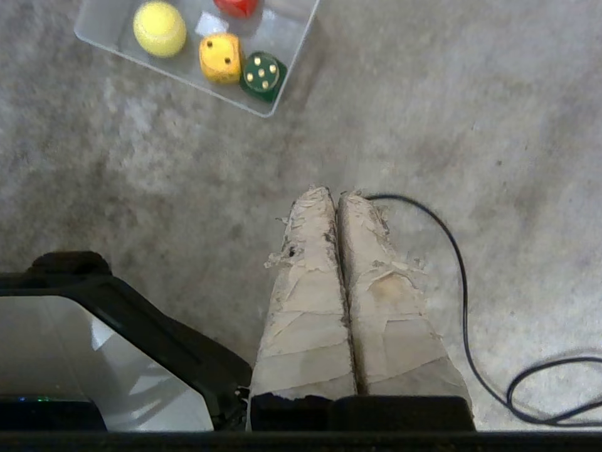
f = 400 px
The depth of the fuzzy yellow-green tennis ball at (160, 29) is 50.2 centimetres.
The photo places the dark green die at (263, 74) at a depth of 50.7 centimetres.
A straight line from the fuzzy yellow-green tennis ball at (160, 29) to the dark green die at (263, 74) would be 14.0 centimetres long.
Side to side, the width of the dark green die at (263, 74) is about 5.2 centimetres.
